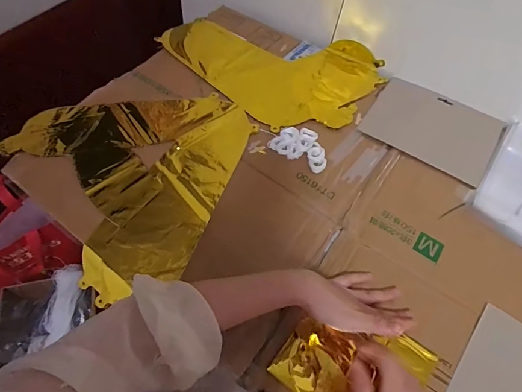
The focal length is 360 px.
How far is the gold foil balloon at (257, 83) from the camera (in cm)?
67.6
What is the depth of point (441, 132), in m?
0.583
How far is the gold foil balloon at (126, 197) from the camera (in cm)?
56.8
